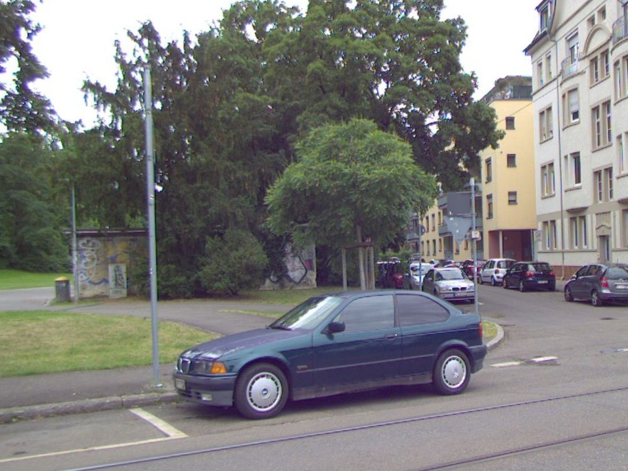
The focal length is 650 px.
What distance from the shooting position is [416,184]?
1606 centimetres

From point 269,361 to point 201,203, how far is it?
1651cm

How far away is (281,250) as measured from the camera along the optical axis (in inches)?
1068

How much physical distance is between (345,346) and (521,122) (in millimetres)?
45142

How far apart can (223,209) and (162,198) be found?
2.17 metres

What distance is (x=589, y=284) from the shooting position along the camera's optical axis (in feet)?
77.2

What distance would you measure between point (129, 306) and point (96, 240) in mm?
9193

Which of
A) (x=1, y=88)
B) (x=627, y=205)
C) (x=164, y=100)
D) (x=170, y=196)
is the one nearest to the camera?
(x=1, y=88)

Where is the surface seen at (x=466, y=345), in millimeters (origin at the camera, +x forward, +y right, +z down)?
(8595, 2082, 1435)

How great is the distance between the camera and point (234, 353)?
7.22 meters

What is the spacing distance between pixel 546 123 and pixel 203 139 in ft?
77.9

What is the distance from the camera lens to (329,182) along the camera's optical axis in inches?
575

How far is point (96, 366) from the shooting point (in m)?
9.66

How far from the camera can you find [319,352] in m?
7.57

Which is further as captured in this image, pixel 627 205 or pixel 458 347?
pixel 627 205

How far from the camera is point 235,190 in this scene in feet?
70.3

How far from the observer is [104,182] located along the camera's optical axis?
2588cm

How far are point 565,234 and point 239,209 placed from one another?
70.0 ft

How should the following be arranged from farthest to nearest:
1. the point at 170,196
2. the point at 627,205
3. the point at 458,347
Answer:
1. the point at 627,205
2. the point at 170,196
3. the point at 458,347

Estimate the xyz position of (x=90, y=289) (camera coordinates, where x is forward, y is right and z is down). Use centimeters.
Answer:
(2465, -809, 192)

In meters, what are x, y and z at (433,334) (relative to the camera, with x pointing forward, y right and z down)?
(8.26, 1.56, 1.24)

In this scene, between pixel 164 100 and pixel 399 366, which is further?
pixel 164 100

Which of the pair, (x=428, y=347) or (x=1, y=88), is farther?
(x=1, y=88)
